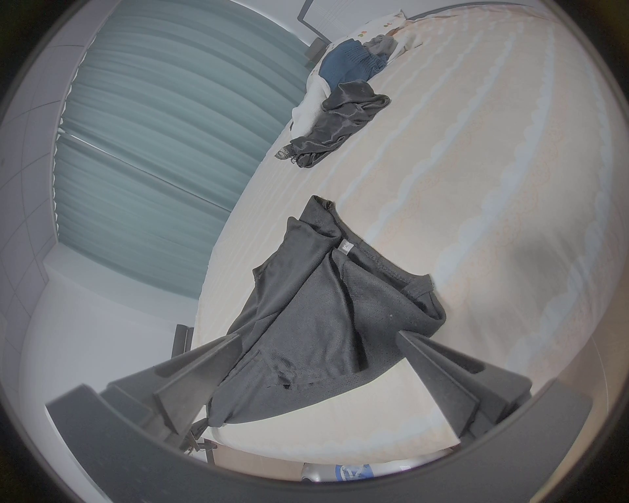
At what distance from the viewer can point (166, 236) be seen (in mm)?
1495

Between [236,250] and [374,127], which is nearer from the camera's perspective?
[374,127]

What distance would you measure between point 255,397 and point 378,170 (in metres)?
0.37

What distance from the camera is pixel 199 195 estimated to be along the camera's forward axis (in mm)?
1382

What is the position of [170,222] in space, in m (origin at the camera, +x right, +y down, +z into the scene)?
(-1.497, -0.293, 1.425)

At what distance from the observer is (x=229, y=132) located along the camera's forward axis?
3.762 ft

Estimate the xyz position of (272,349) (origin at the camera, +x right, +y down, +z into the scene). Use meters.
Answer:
(-0.054, 0.126, 0.197)

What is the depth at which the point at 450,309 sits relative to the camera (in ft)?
0.30

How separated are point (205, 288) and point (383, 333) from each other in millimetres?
1233

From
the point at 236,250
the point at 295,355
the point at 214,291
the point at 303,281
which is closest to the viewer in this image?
the point at 295,355

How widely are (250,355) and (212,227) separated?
175.2 centimetres

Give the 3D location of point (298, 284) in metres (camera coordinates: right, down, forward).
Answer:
(-0.019, 0.041, 0.205)

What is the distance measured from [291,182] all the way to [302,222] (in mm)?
208

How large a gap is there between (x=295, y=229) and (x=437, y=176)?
19.8cm

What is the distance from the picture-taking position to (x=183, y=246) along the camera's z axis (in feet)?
5.39

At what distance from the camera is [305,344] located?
162mm

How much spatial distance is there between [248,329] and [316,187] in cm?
27.9

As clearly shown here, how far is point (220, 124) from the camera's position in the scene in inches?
42.48

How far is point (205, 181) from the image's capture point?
4.359 feet

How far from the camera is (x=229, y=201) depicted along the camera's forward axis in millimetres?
1533

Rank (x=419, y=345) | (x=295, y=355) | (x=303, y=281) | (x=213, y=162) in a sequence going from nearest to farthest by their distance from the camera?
1. (x=419, y=345)
2. (x=295, y=355)
3. (x=303, y=281)
4. (x=213, y=162)

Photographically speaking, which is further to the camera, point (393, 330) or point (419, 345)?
point (393, 330)

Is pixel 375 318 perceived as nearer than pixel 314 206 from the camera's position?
Yes
